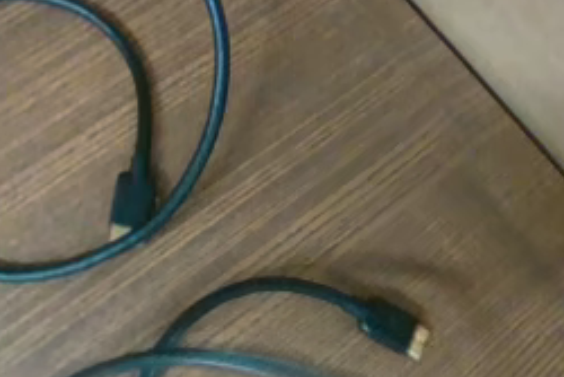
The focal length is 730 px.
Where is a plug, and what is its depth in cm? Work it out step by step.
Location: (393, 328)
Edges: (367, 314), (425, 344)
Apparent size = √((425 - 367)² + (344 - 314)²) = 65 px
Physical size ≈ 2.6 cm
Distance = focal length × physical size / apparent size = 730 × 2.6 / 65 = 29.2 cm
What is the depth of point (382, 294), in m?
0.285
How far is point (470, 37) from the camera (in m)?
0.294
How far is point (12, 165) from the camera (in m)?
0.281
